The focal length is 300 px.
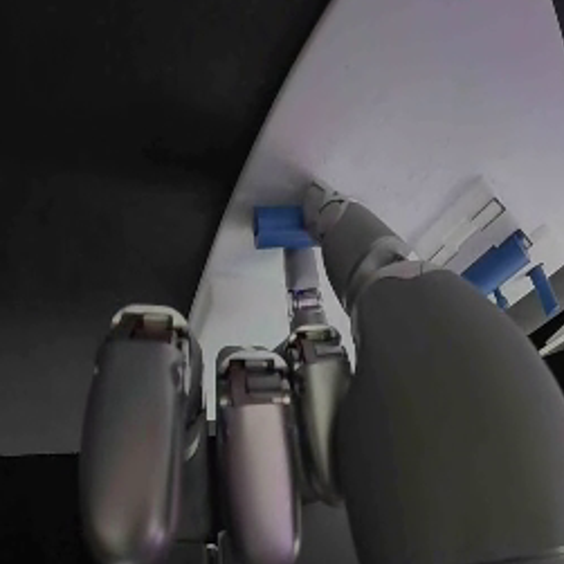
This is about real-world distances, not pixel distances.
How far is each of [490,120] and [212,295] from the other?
0.510 ft

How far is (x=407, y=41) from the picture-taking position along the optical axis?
0.083 m

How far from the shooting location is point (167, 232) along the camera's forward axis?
0.433 ft

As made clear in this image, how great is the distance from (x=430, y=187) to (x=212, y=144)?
0.338ft

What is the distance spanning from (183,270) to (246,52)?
0.295 feet

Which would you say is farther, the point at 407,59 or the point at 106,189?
the point at 106,189

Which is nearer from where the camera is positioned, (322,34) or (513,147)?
(322,34)

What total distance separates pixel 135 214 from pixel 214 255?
0.126 feet

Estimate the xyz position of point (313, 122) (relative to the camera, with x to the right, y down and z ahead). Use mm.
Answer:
(9, -45, 102)

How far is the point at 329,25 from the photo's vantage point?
79 millimetres

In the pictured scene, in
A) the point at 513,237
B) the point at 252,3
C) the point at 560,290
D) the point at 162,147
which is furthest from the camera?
the point at 560,290

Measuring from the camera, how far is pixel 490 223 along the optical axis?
146mm

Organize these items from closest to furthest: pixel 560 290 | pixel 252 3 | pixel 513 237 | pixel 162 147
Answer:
pixel 252 3, pixel 162 147, pixel 513 237, pixel 560 290

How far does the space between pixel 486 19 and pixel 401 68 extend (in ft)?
0.118

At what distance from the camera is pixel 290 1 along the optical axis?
2.99 inches

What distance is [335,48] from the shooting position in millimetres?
84

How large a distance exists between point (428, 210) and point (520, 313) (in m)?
0.385

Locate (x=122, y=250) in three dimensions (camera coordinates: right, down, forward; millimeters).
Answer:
(-73, -12, 133)

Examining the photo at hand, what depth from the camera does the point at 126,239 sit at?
129 millimetres

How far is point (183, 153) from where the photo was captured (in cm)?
10.7

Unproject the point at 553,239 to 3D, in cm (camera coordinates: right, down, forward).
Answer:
(24.6, -3.9, 20.1)

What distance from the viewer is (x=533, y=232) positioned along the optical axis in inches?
7.47

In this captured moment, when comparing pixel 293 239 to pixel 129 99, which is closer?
pixel 129 99
